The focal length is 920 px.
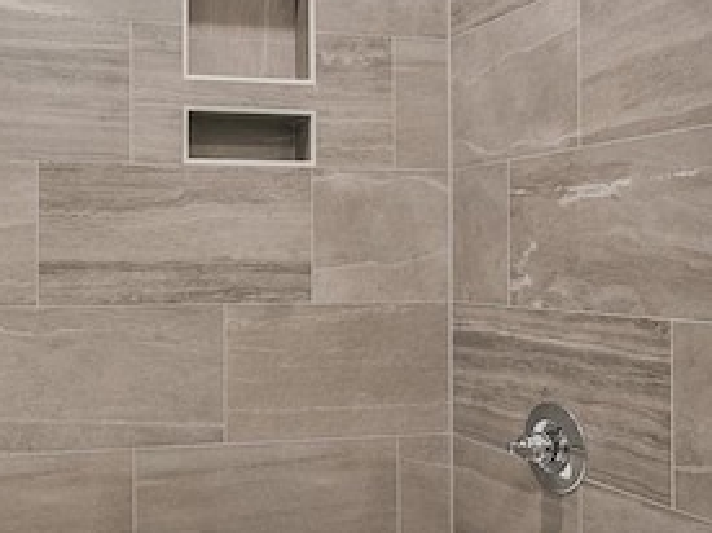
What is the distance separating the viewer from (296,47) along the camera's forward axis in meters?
2.05

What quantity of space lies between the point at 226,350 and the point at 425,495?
570mm

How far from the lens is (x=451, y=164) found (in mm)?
2144

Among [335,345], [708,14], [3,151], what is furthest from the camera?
[335,345]

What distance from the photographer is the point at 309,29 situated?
200 centimetres

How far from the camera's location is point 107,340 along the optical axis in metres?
1.83

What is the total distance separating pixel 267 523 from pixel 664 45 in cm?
120

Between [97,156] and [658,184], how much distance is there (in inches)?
40.3

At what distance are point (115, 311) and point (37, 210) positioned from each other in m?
0.26

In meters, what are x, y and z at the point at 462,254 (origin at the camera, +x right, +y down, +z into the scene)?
(0.22, -0.03, 2.11)

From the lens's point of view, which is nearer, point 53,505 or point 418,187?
point 53,505

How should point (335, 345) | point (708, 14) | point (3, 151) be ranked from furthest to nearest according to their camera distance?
point (335, 345) > point (3, 151) > point (708, 14)

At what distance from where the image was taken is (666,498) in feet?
5.10

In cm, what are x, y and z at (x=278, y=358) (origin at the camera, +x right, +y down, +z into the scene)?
(-17, 20, 199)

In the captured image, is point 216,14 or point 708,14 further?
point 216,14

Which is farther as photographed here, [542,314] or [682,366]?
[542,314]

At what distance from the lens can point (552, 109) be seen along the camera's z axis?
181 cm

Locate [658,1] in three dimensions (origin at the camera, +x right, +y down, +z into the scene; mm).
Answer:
(463, -419, 1559)

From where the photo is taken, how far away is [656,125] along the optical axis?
156cm

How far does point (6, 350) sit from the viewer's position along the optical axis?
1.75m

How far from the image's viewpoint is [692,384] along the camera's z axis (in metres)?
1.50

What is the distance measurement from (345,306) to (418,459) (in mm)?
384

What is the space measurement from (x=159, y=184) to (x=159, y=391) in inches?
17.0
